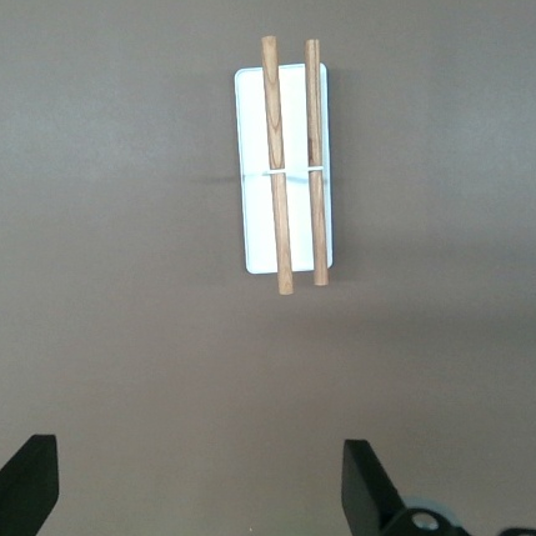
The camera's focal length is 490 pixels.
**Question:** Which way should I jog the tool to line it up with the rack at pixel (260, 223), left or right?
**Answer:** Right

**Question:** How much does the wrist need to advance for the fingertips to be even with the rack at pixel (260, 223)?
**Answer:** 424 mm

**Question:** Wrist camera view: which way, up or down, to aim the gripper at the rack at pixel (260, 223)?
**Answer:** Up

